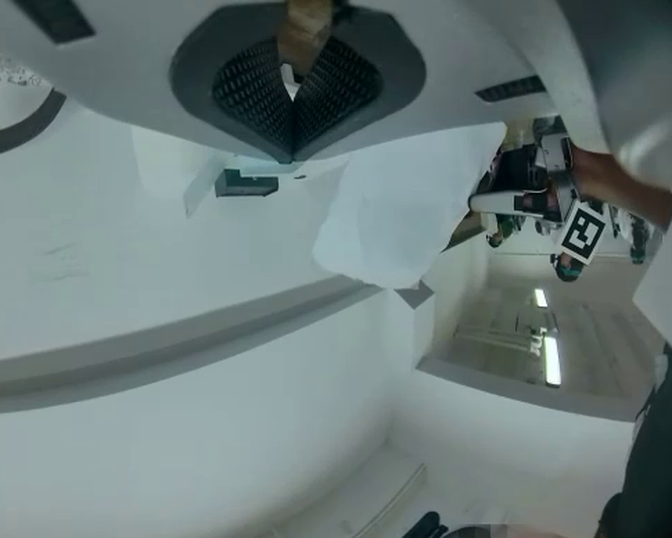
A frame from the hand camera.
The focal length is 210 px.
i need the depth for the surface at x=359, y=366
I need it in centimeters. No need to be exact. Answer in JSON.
{"answer_cm": 130}
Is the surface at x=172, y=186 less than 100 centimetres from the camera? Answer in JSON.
{"answer": true}
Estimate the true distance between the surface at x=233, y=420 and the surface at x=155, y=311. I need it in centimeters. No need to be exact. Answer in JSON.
{"answer_cm": 57}
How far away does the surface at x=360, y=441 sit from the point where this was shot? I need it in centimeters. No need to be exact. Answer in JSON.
{"answer_cm": 146}
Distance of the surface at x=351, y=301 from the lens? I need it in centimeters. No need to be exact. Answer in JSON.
{"answer_cm": 127}
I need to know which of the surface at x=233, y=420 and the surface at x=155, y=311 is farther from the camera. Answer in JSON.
{"answer": "surface at x=233, y=420"}
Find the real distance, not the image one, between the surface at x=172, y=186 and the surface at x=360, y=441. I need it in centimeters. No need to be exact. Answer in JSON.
{"answer_cm": 211}
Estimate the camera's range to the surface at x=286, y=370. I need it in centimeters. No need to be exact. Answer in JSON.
{"answer_cm": 89}
